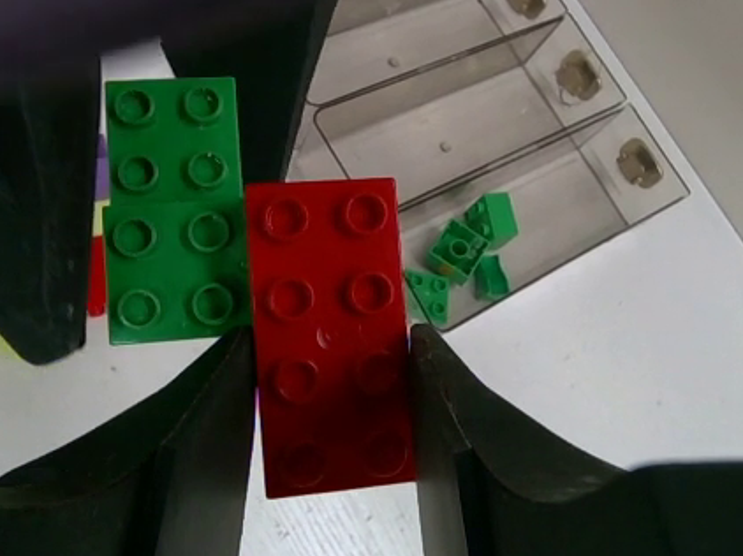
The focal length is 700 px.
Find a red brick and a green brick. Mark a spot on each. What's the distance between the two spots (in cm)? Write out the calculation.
Red brick: at (330, 335), depth ≈ 14.0 cm
Green brick: at (171, 213), depth ≈ 15.6 cm
Offset across the image ≈ 4.4 cm
Depth offset = 15.6 - 14.0 = 1.6 cm
Distance = √(offset across the image² + depth offset²) = √(4.4² + 1.6²) = 4.7 cm
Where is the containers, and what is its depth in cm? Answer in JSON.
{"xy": [497, 88], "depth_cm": 55.2}
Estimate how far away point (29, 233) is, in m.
0.120
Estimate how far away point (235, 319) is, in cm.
15.7
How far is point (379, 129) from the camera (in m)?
0.508
